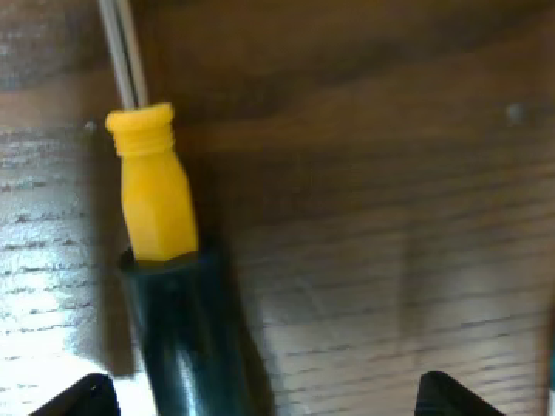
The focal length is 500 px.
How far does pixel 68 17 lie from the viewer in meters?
0.080

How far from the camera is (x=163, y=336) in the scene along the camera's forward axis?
8.3 centimetres

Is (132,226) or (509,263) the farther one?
(509,263)

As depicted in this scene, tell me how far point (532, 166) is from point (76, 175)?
0.277 ft

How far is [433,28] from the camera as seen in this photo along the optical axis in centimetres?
8.7

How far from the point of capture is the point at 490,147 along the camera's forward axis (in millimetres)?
95

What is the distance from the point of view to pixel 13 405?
3.95 inches

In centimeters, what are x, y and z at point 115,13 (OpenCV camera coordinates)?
(-2.6, -3.1, 8.0)

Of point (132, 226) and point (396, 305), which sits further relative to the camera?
point (396, 305)

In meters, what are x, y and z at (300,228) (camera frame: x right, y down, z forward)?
(0.004, 0.004, 0.096)

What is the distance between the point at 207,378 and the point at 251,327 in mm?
17

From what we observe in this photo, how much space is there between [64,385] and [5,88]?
0.059 metres

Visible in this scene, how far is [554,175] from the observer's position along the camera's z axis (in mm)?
98

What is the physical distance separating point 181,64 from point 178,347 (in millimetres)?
47

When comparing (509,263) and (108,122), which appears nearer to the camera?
(108,122)

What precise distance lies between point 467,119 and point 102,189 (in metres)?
0.067

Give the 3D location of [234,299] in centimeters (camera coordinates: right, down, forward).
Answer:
(-0.9, 1.8, 9.9)

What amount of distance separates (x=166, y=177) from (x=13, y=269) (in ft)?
0.127

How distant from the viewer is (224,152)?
0.089 meters

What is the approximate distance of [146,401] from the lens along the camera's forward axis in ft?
0.340

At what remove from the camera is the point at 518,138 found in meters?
0.095
